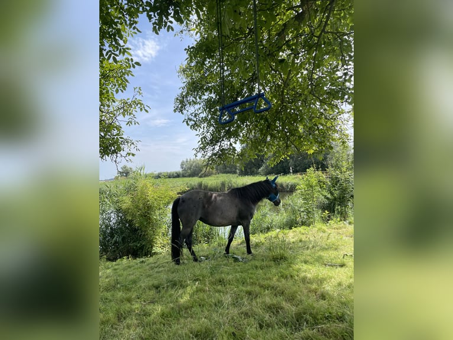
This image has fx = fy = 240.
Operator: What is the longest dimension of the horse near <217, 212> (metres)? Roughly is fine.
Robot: 1.9 metres
